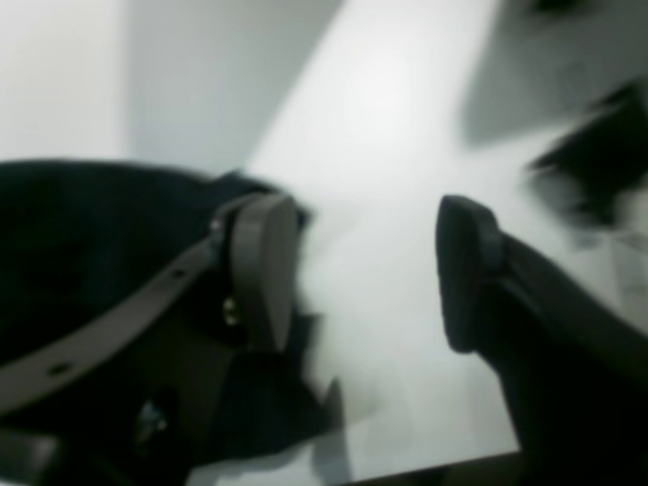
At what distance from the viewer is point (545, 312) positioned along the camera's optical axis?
0.063 meters

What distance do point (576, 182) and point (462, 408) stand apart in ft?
0.562

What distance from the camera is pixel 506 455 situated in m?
0.228

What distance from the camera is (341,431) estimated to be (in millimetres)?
226

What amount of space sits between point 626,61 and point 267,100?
0.863ft

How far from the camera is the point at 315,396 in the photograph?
219 millimetres

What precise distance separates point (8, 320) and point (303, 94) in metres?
0.208

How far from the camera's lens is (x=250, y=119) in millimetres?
235

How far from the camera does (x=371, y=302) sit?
231 millimetres

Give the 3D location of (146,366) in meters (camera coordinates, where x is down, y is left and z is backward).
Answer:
(0.021, 0.031, -0.068)

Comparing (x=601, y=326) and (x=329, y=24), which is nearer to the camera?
(x=601, y=326)

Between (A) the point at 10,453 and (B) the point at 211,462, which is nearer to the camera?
(A) the point at 10,453

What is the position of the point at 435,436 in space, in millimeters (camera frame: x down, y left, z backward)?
(123, -71, -229)

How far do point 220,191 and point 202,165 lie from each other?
39 millimetres

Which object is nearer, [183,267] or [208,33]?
[183,267]

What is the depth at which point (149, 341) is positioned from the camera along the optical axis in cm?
6.9

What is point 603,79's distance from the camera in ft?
0.815
